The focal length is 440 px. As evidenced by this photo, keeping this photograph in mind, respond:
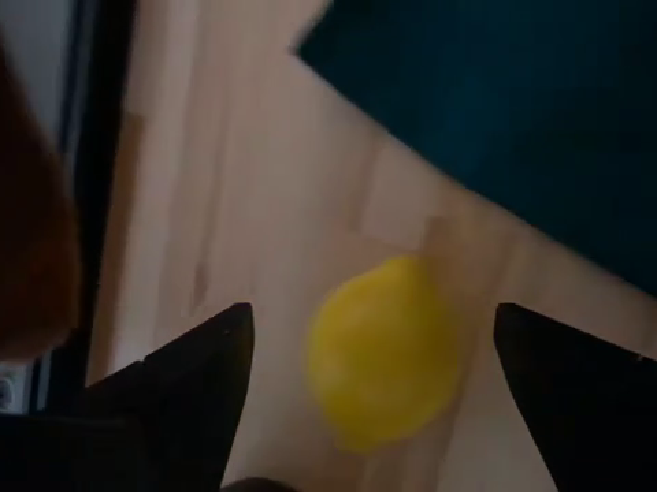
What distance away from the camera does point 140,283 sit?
210 mm

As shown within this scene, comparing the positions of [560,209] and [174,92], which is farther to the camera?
[174,92]

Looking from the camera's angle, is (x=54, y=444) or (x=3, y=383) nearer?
(x=54, y=444)

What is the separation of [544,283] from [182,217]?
146mm

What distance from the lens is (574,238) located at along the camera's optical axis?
120 mm

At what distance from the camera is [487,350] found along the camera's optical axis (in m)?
0.14

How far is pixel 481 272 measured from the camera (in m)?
0.14

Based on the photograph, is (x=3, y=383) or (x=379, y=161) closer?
(x=379, y=161)

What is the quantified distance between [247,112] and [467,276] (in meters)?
0.11

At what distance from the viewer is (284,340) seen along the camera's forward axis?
0.17 meters

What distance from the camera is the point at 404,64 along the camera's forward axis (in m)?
0.14

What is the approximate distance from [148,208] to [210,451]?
15.2 cm

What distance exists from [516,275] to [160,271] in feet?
0.50

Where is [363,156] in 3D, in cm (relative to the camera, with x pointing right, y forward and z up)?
(1.2, 15.4, 3.1)

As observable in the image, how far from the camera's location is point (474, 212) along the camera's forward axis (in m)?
0.14

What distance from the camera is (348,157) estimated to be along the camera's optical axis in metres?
0.16

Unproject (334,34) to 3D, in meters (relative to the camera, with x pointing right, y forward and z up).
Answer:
(0.002, 0.145, 0.069)
